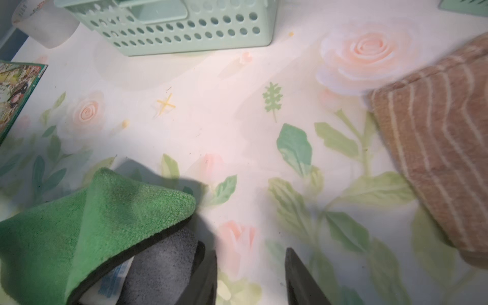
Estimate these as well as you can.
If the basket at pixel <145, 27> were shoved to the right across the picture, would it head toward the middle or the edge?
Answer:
the middle
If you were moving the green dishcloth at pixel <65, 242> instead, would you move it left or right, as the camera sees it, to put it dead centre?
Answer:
right
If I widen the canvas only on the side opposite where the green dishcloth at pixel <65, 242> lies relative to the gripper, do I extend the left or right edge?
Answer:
right
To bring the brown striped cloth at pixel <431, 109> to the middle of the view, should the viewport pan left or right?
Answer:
right
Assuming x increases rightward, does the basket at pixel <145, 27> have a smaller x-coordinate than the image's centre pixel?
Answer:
yes
